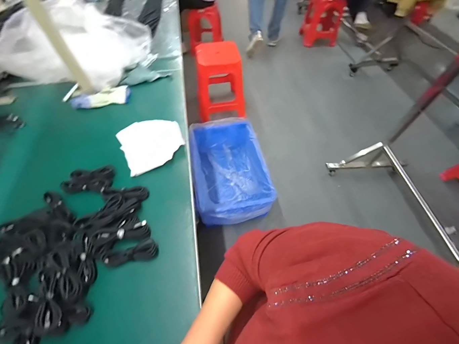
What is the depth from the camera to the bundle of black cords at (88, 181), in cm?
53.7
